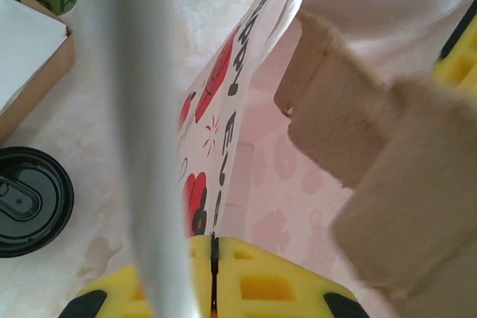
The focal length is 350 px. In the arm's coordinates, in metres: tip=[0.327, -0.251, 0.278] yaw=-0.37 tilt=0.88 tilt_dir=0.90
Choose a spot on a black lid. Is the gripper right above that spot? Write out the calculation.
Black lid: at (11, 204)
Spot straight below the gripper: (120, 260)
Gap right in the image ≈ -0.098 m
Gap up in the image ≈ 0.042 m
Image right, in the arm's axes = (cos(yaw), sin(yaw)) = (cos(-0.37), sin(-0.37)) = (0.932, -0.362)
Image up, in the arm's axes = (-sin(yaw), cos(yaw)) = (0.362, 0.932)
Move = gap right × image right + gap up × image up = -0.098 × (0.932, -0.362) + 0.042 × (0.362, 0.932) = (-0.076, 0.075) m
Target = tip + move = (0.327, -0.251) + (-0.076, 0.075) = (0.251, -0.176) m
Length of the move = √((-0.076)² + 0.075²) = 0.107 m
Lined up (within 0.02 m)? 0.107 ≥ 0.02, so no
